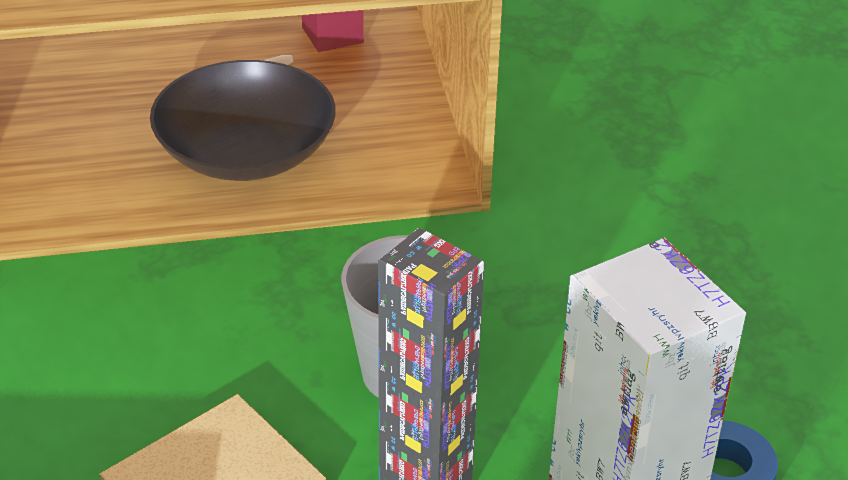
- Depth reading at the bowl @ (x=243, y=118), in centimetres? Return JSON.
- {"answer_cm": 124.0}
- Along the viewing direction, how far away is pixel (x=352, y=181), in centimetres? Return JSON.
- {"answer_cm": 118.6}
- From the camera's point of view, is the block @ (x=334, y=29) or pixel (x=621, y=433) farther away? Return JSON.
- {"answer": "block @ (x=334, y=29)"}
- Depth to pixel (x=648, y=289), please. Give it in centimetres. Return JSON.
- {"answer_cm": 81.1}
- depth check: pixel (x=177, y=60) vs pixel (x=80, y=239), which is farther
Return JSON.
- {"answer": "pixel (x=177, y=60)"}
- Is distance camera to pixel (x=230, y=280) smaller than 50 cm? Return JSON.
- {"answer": false}
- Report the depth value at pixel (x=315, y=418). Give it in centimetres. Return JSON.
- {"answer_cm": 100.6}
